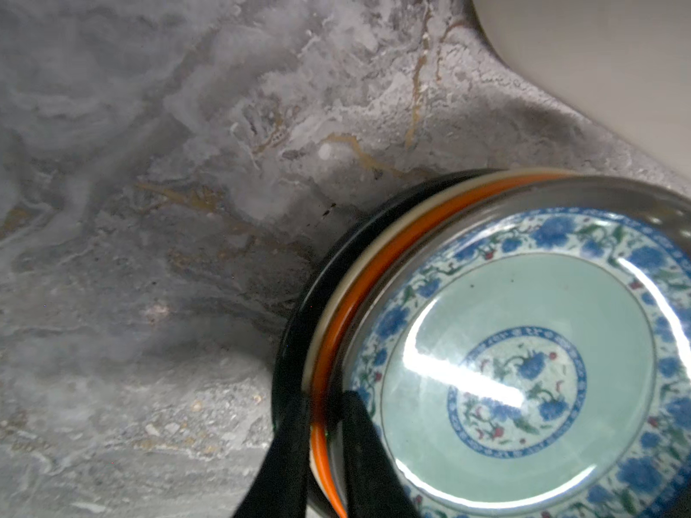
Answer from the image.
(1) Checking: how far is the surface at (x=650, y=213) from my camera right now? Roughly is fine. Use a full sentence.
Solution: The surface at (x=650, y=213) appears at a camera distance of 96 mm.
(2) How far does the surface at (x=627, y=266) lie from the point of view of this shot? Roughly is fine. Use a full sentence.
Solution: The camera sees the surface at (x=627, y=266) at a depth of 106 mm.
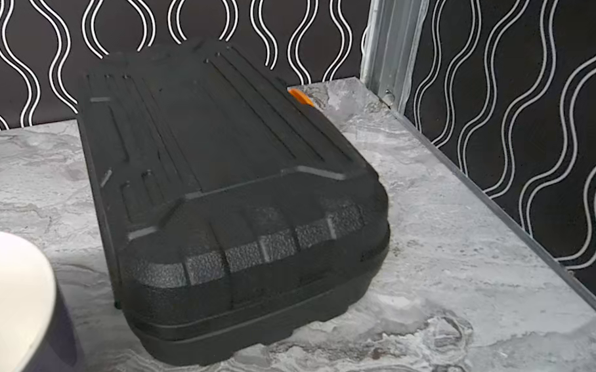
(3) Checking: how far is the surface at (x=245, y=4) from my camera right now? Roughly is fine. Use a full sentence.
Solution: The surface at (x=245, y=4) appears at a camera distance of 442 mm.
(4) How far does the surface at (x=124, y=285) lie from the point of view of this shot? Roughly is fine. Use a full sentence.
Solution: The camera sees the surface at (x=124, y=285) at a depth of 180 mm.
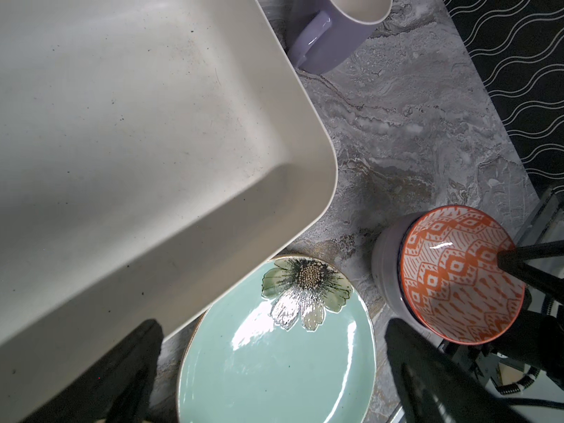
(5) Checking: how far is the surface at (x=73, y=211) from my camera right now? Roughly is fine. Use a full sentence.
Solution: The surface at (x=73, y=211) appears at a camera distance of 190 mm.
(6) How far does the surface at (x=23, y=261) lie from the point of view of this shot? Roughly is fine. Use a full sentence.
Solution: The camera sees the surface at (x=23, y=261) at a depth of 177 mm.
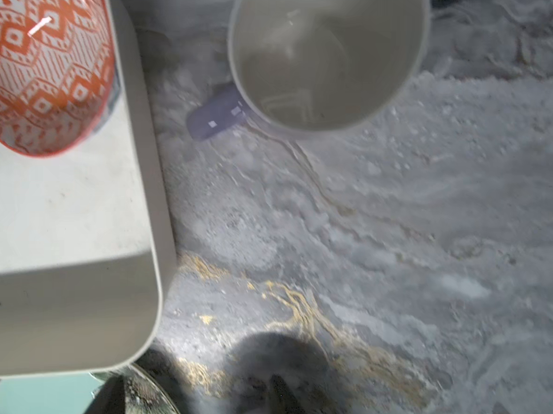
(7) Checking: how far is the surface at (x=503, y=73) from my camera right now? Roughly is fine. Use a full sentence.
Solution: The surface at (x=503, y=73) appears at a camera distance of 254 mm.
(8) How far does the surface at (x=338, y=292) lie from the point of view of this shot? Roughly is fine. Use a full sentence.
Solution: The camera sees the surface at (x=338, y=292) at a depth of 266 mm.
